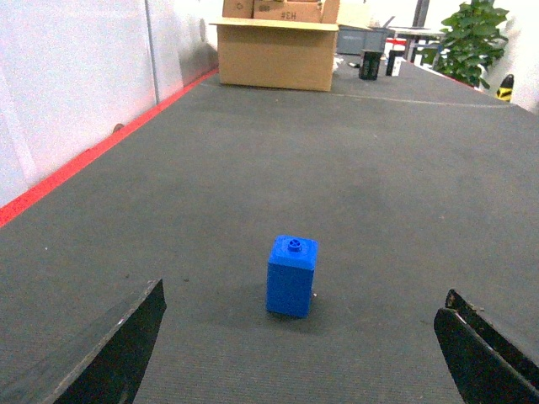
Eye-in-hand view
width across the blue block	4.6 cm.
the blue block depth estimate	33.1 cm.
